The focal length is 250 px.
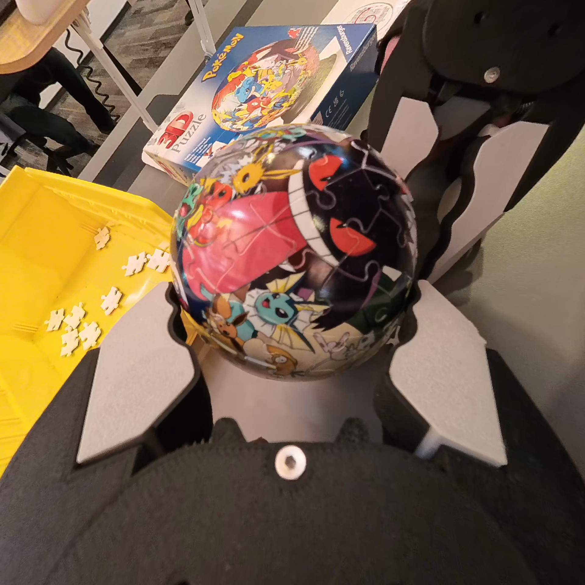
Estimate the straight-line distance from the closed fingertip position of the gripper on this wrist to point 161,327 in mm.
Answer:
76

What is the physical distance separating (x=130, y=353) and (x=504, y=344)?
19.5 centimetres

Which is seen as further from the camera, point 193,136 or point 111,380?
point 193,136

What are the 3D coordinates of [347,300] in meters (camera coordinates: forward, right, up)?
(0.083, 0.019, -0.003)

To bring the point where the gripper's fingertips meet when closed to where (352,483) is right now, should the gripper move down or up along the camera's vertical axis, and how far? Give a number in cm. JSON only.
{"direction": "down", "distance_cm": 4.6}

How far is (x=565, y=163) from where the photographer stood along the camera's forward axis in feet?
0.557

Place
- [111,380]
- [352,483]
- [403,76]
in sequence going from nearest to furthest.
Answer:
[352,483]
[111,380]
[403,76]

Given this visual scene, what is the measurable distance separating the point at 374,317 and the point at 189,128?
0.966ft

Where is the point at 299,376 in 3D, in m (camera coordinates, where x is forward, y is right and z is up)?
(0.102, 0.003, -0.035)

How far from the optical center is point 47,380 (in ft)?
0.883

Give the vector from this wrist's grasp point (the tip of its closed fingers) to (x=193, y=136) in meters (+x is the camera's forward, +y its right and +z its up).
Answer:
(0.117, -0.105, 0.154)

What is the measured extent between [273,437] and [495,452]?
15.7 cm

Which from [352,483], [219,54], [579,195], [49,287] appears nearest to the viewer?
[352,483]

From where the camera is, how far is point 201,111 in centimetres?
27.0

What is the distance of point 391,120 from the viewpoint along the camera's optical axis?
130 millimetres

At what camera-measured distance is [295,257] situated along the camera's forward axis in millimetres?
77

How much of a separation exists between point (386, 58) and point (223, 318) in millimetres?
179

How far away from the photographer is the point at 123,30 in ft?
10.162

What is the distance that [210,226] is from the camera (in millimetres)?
83

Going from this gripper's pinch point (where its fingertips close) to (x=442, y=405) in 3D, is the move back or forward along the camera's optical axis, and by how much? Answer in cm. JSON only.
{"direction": "back", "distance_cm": 8.0}

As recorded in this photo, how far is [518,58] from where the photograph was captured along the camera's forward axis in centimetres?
10.8

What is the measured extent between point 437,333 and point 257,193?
0.077 meters

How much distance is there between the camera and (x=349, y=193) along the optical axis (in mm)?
81

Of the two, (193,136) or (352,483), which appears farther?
(193,136)

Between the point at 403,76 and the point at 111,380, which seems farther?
the point at 403,76

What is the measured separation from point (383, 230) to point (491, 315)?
0.126 meters

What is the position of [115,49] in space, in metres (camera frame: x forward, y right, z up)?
(2.963, -2.135, 2.930)
